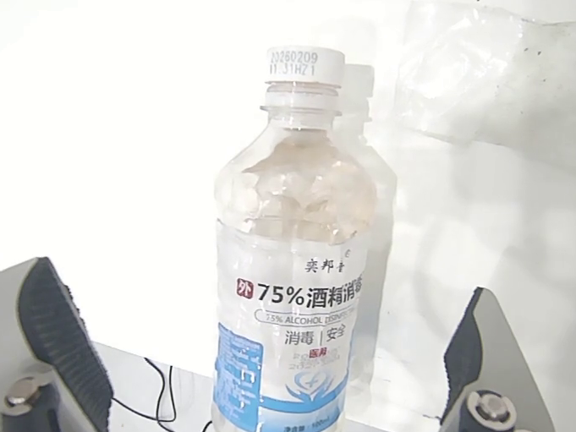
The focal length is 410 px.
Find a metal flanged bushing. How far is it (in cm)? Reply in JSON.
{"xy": [489, 408], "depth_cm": 8.4}
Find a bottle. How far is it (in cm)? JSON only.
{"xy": [293, 198], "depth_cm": 14.9}
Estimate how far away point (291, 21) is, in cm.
17.2
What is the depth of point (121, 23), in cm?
20.7
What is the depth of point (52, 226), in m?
0.286
